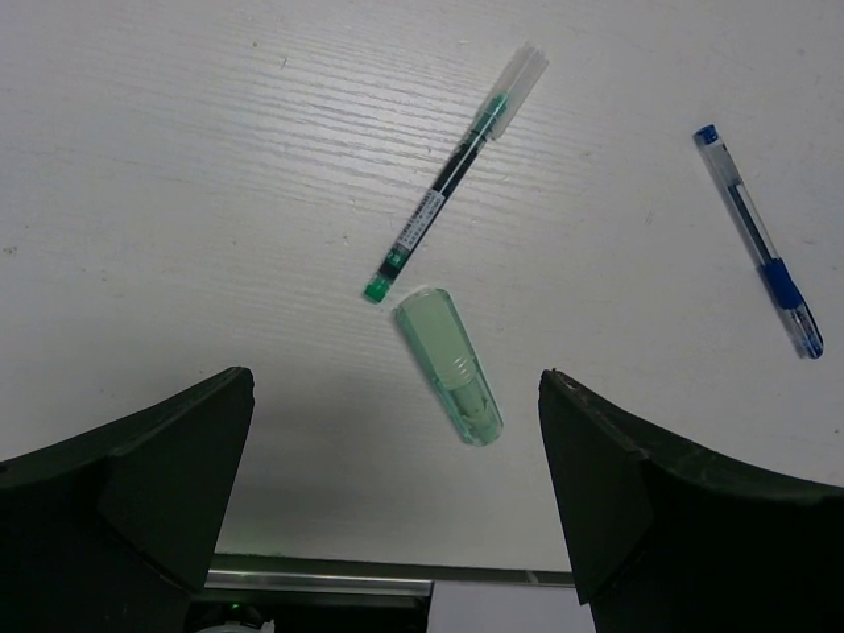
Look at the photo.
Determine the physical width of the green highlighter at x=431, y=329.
2.5 cm.
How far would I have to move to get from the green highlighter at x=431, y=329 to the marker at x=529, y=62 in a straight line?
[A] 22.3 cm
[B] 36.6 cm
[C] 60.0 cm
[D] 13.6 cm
D
